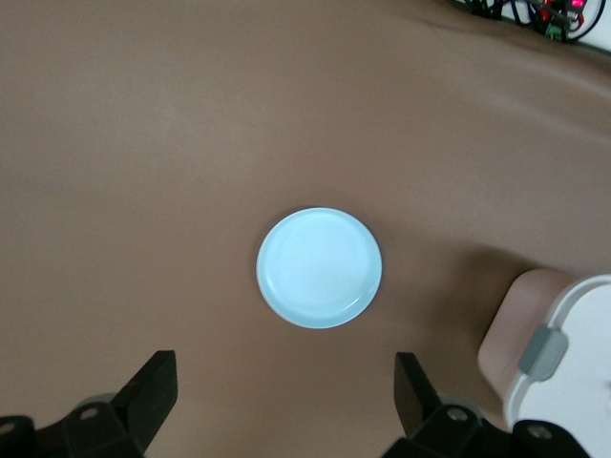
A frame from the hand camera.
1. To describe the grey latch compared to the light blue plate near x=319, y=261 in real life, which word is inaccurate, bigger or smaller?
Bigger
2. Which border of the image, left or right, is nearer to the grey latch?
Right
